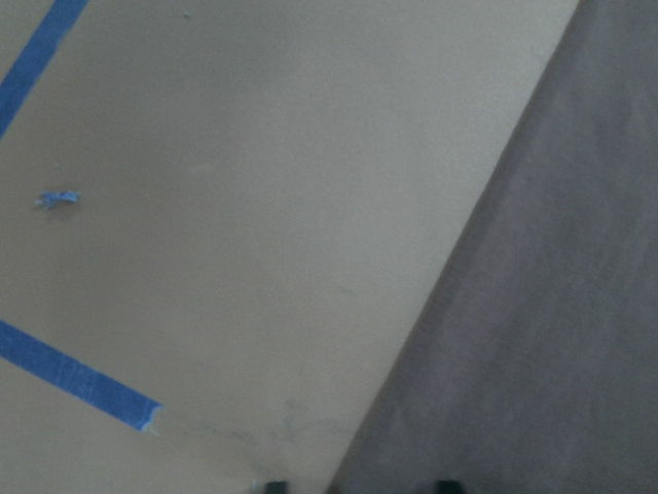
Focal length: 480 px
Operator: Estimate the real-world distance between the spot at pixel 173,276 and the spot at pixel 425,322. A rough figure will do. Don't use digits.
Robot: eight centimetres
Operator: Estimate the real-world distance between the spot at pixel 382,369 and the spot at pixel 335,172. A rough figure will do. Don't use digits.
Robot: seven centimetres
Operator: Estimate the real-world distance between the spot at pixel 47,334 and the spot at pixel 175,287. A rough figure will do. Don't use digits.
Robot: four centimetres
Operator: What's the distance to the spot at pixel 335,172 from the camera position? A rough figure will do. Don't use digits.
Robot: sixteen centimetres
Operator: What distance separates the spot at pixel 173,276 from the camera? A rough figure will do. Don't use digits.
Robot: sixteen centimetres
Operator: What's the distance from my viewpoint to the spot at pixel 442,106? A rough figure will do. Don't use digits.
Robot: seventeen centimetres
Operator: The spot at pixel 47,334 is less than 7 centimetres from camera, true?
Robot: no
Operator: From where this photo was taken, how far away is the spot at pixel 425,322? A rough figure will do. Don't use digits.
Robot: sixteen centimetres
